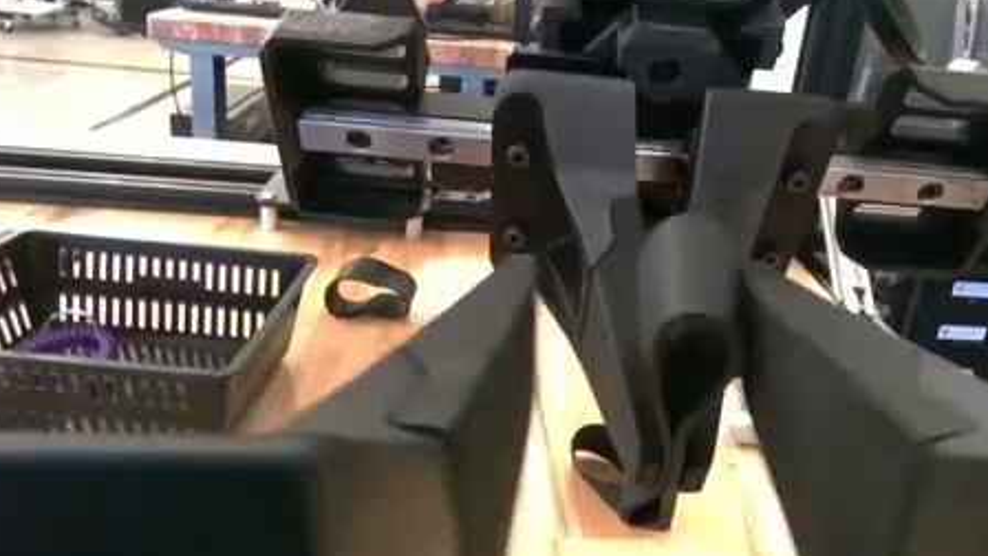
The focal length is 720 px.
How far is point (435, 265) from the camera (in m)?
0.50
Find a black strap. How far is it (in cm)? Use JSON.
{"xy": [367, 270], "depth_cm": 42.3}
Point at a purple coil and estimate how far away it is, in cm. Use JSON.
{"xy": [71, 338], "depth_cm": 35.1}
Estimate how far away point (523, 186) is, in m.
0.16
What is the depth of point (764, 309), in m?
0.09
